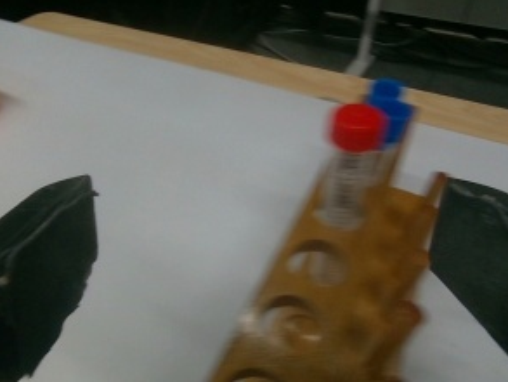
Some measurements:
- Please, the length of the red-capped graduated tube?
- Approximately 5.4 centimetres.
- Along the viewing direction, how far away is the red-capped graduated tube?
- Depth: 14.2 centimetres.
